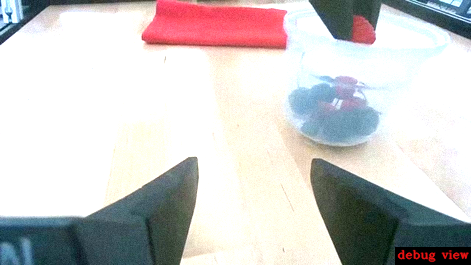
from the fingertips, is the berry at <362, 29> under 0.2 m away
yes

